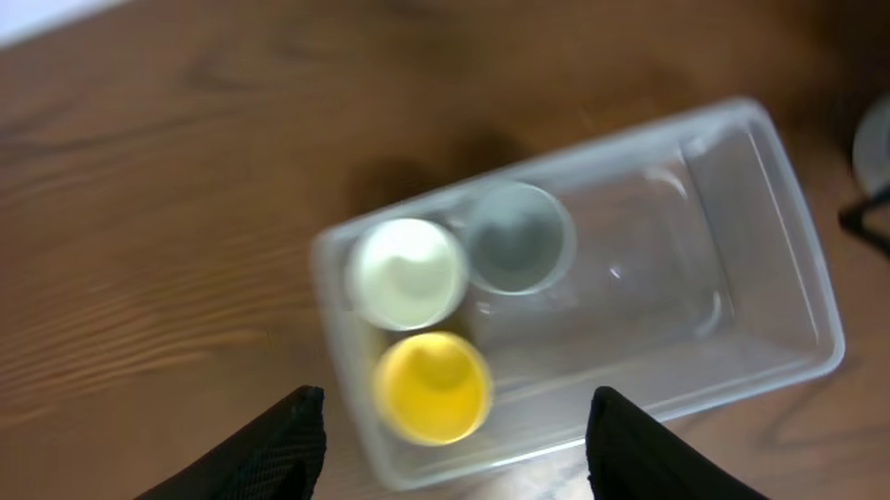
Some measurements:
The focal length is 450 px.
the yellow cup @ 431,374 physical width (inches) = 3.2
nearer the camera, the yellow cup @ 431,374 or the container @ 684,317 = yellow cup
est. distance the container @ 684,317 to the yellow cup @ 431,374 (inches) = 9.1
